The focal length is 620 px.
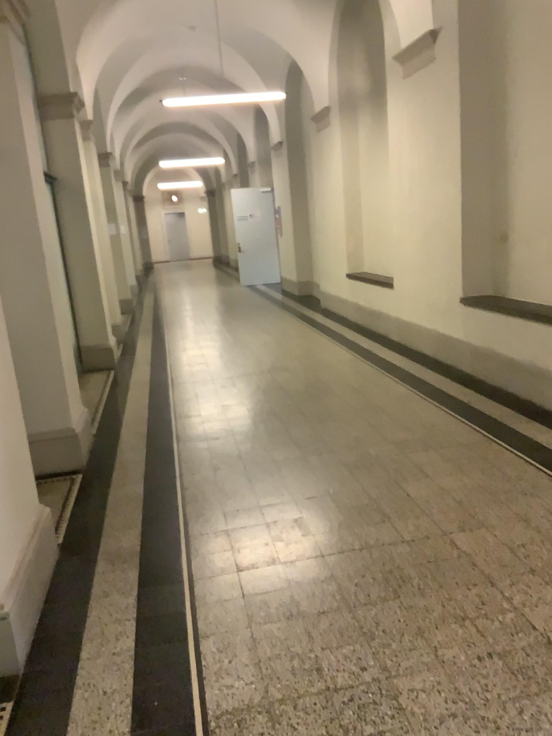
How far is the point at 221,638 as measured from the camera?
2.32 m

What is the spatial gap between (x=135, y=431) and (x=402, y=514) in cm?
235

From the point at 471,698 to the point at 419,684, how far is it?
16 cm

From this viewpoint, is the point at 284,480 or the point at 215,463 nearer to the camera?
the point at 284,480

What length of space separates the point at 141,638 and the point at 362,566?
0.98 meters

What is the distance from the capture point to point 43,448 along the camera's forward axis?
4082 millimetres

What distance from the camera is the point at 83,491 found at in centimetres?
375

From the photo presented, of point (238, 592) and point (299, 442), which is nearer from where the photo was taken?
point (238, 592)

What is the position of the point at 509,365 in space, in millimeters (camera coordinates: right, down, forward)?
(1889, 42, 4977)

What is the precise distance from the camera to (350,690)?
6.64ft

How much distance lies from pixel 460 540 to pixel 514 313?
2548 millimetres

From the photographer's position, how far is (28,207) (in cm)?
383

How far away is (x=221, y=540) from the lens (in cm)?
302

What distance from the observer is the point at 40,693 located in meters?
2.12

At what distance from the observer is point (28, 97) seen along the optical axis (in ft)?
12.9

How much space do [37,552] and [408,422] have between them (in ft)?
8.92

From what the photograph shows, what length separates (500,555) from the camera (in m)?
2.71

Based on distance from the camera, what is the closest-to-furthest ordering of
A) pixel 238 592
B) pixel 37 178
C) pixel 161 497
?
pixel 238 592
pixel 161 497
pixel 37 178

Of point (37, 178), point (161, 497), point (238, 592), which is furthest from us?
point (37, 178)

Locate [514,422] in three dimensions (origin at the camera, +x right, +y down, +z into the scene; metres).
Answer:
(1.67, 0.44, 4.29)

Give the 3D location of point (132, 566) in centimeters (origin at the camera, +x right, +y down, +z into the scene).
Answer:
(-67, 97, 289)

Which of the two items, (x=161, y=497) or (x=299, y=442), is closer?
(x=161, y=497)

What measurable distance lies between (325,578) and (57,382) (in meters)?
2.29
